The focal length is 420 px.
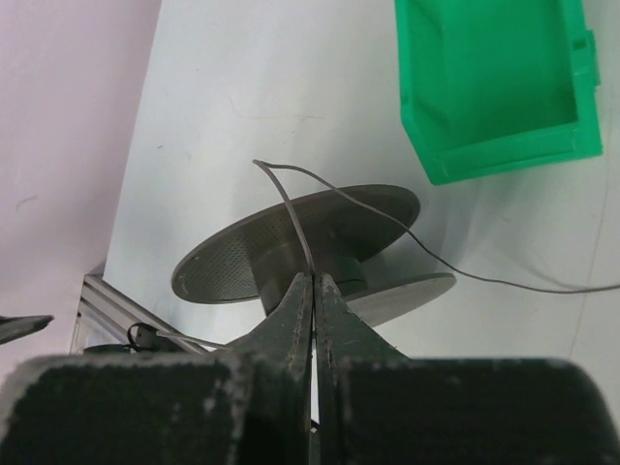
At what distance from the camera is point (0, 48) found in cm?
59.2

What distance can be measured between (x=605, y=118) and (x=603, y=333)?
0.15 metres

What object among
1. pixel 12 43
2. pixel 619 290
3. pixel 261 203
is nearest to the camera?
pixel 619 290

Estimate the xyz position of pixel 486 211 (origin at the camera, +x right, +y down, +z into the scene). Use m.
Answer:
(0.146, -0.017, 0.341)

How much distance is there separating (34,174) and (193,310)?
0.35 m

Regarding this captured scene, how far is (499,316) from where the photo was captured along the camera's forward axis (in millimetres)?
328

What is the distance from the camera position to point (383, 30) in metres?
0.42

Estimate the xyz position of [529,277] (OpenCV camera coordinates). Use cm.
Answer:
(16.9, 3.5, 31.7)

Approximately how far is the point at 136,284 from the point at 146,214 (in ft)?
0.36

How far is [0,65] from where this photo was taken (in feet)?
1.95

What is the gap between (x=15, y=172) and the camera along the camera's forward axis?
638mm

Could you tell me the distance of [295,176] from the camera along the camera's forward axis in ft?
1.54

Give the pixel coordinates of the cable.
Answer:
(563, 292)

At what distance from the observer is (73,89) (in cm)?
67.3

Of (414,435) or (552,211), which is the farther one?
(552,211)

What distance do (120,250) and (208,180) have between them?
24.0 centimetres

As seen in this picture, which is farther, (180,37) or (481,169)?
(180,37)

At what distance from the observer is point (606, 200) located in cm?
29.1
